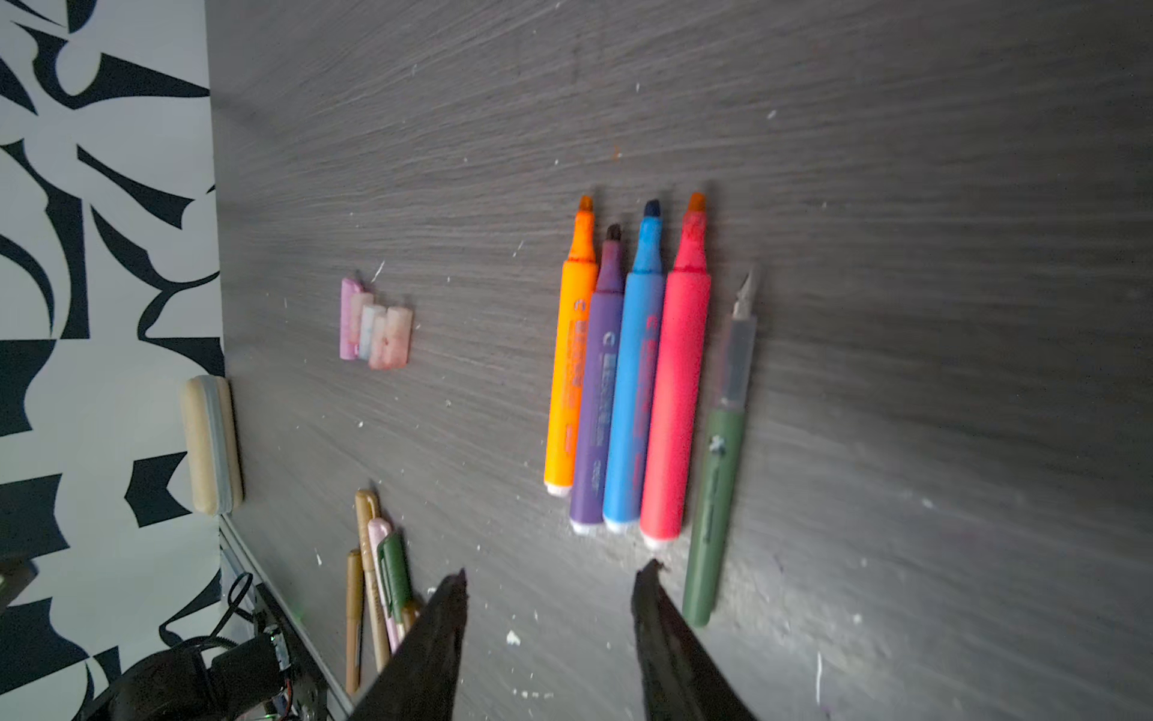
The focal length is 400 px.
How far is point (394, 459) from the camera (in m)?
0.297
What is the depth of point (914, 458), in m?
0.115
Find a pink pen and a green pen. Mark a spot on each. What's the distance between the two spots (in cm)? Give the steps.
Pink pen: at (378, 527), depth: about 30.0 cm
Green pen: at (726, 419), depth: about 14.5 cm
Gap across the image: about 21.4 cm
Depth gap = 30.0 - 14.5 = 15.5 cm
Distance = sqrt(gap across the image^2 + depth gap^2) = sqrt(21.4^2 + 15.5^2) = 26.4 cm
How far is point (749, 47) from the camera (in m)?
0.134
